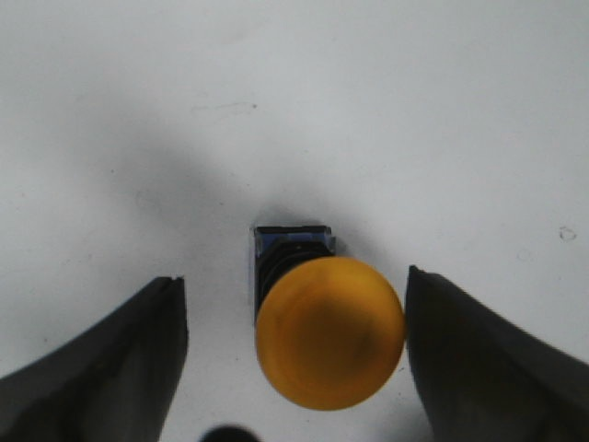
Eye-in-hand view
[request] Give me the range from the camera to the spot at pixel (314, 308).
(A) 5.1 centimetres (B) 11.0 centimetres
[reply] (B)
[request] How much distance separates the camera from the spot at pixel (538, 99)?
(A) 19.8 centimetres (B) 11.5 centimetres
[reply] (A)
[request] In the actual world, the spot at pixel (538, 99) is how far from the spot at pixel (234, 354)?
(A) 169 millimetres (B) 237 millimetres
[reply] (A)
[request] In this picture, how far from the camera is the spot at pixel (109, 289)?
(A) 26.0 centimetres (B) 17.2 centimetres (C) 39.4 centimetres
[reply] (B)
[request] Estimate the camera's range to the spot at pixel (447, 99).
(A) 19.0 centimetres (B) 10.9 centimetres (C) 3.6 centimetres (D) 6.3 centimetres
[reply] (A)
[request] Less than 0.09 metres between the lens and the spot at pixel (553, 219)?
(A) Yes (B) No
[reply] (B)
